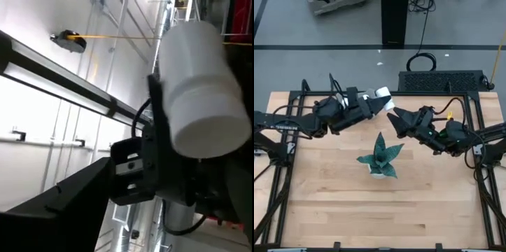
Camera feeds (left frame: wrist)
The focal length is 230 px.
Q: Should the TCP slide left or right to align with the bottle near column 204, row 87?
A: Right
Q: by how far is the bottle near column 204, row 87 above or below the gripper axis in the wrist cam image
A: 3.8 cm up
